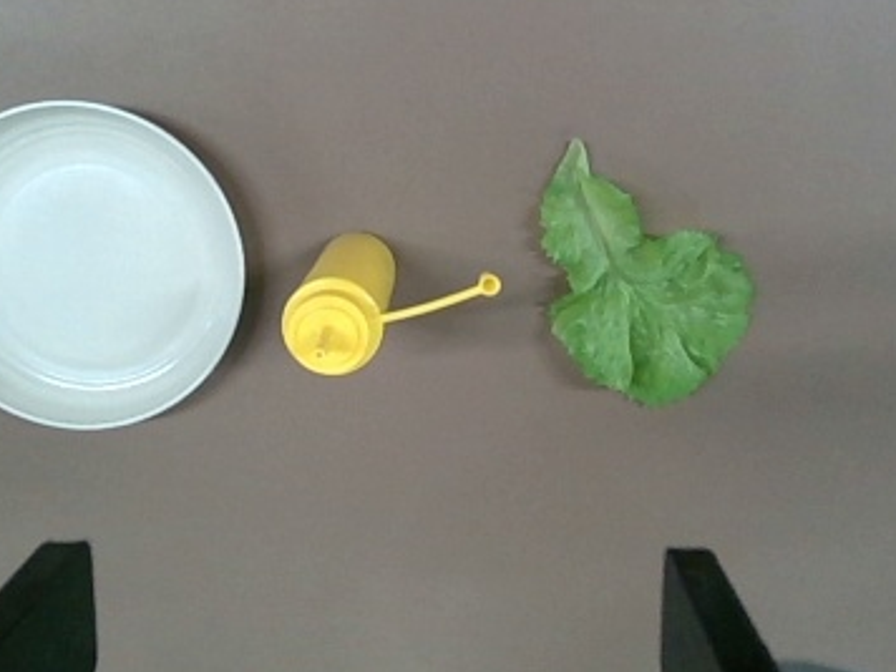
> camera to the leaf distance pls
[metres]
Roughly 0.589 metres.
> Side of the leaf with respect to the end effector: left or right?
I'm going with right.
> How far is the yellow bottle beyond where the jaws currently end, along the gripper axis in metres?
Roughly 0.286 metres ahead of the tips.
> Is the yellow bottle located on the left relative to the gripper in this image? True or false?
True
